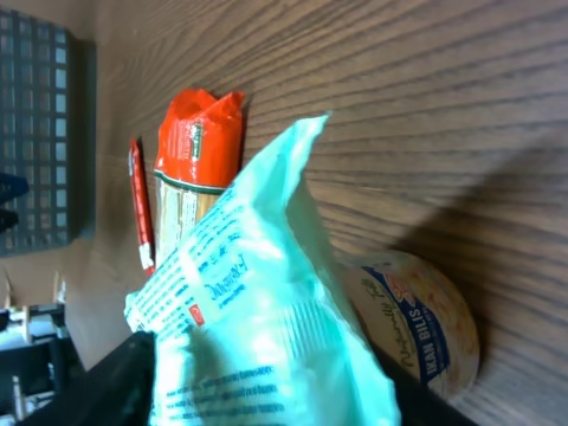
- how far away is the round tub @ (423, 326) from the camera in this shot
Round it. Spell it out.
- Twelve centimetres
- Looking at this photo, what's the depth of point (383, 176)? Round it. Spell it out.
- Eighteen centimetres
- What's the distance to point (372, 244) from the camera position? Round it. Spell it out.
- Eighteen centimetres
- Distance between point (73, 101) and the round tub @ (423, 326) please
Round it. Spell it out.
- Sixty-two centimetres
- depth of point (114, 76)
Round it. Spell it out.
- Fifty-one centimetres
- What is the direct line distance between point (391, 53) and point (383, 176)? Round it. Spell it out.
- Five centimetres
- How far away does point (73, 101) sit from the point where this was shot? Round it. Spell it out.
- Fifty-seven centimetres
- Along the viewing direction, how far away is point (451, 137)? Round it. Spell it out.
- Fifteen centimetres
